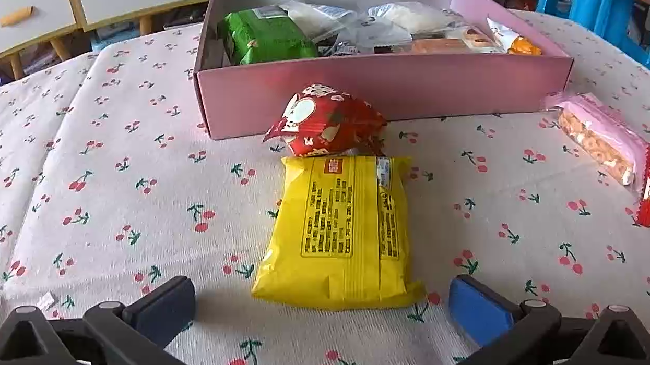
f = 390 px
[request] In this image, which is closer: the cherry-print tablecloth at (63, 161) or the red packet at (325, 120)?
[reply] the red packet
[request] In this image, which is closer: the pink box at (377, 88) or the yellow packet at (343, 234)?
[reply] the yellow packet
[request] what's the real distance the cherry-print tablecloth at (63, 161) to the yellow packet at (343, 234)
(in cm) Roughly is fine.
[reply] 19 cm
